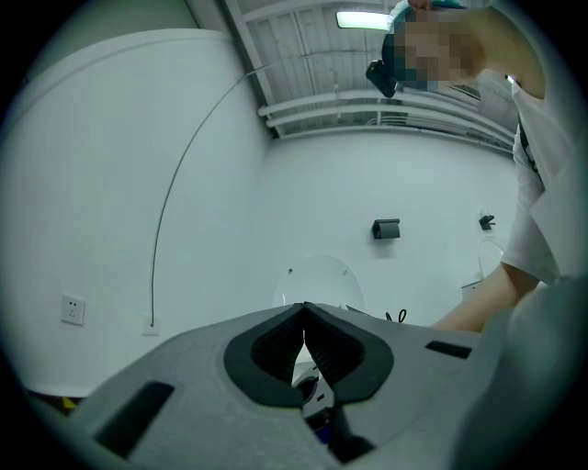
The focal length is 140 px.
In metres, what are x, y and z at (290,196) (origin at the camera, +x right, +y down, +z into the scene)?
(-0.052, -0.341, 1.218)

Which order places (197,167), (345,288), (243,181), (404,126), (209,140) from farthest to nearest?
(404,126) > (243,181) > (209,140) > (197,167) > (345,288)

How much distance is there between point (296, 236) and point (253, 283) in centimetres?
47.2

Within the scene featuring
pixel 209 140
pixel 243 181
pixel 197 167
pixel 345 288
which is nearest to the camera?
pixel 345 288

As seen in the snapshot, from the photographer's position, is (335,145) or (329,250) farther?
(335,145)

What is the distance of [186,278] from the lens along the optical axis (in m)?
0.61

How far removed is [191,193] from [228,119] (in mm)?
783

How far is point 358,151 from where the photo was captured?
130.5 centimetres

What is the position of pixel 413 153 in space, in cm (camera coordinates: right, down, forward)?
(129.6, -90.0, 113.2)

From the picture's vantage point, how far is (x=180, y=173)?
58.1 centimetres

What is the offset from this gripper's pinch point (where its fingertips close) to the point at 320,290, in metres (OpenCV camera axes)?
(0.095, 0.189, 0.465)

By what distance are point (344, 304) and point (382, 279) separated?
0.41 m

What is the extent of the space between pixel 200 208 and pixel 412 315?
142.1 cm

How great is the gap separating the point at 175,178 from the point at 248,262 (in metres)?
0.75

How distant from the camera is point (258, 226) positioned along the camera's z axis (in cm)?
116.7

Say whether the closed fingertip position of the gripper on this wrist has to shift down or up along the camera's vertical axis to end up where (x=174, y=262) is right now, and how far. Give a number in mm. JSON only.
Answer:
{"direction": "down", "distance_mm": 81}

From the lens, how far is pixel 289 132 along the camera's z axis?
1851 mm

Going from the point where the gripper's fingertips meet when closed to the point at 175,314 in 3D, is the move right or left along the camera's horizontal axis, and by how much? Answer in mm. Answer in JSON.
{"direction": "left", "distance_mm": 603}

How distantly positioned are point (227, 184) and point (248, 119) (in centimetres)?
88.9

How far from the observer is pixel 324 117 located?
1.63 meters

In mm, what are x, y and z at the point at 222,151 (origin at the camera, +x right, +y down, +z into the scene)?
(-562, -634, 894)

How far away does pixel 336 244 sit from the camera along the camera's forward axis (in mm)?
937

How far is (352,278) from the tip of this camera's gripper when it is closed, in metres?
0.54

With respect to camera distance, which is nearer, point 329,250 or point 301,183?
point 329,250

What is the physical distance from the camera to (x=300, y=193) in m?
1.21

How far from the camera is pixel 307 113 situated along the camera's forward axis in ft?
4.35

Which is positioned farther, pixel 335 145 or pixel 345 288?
pixel 335 145
